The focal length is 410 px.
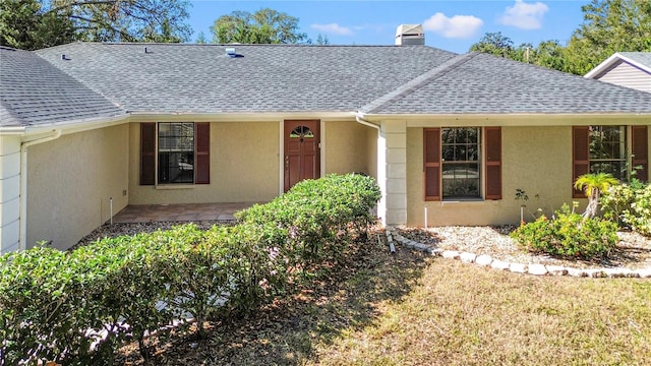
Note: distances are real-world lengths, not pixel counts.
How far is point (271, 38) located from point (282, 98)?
77.8ft

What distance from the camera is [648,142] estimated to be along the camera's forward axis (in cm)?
897

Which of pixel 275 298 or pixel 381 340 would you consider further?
pixel 275 298

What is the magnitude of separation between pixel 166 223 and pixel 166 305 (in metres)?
5.92

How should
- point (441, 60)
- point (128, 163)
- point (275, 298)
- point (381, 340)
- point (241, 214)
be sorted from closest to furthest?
point (381, 340) < point (275, 298) < point (241, 214) < point (128, 163) < point (441, 60)

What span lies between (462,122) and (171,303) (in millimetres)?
6906

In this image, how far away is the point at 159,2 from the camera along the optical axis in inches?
1102

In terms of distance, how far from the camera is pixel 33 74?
9078 mm

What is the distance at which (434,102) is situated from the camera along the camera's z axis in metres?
8.70

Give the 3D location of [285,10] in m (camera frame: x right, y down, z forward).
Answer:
(-4.23, -18.15, 43.38)

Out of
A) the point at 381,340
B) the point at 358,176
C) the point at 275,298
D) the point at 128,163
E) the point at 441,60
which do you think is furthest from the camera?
the point at 441,60

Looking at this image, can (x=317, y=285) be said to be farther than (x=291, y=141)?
No

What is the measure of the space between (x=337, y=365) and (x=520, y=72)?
9656 millimetres

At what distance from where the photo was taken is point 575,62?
82.3 ft

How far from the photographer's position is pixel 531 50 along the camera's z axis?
133 feet

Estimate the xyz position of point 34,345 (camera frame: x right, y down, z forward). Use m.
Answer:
(-2.26, 1.26, 3.19)

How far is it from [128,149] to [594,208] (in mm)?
11275

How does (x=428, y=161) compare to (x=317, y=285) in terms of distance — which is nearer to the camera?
(x=317, y=285)

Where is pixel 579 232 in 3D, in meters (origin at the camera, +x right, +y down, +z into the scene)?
(4.10, 0.80, 6.65)

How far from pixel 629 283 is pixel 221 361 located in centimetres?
552

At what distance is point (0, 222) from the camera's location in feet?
17.2

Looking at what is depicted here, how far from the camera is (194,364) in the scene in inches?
153

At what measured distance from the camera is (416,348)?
414cm
